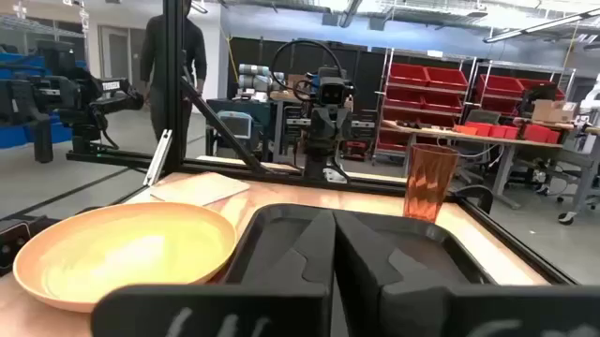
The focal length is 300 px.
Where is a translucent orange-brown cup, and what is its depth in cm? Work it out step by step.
Location: (434, 159)
Edges: (409, 177), (447, 187)
Span in the image = √((447 − 409)² + (187 − 177)²) = 39 px
True span ≈ 7.0 cm
Distance = focal length × true span ÷ span in the image = 300 × 7.0 ÷ 39 = 53.8 cm
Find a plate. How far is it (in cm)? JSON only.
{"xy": [151, 242], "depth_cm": 44.3}
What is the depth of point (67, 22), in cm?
335.7
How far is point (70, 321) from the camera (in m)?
0.296
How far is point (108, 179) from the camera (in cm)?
282.8
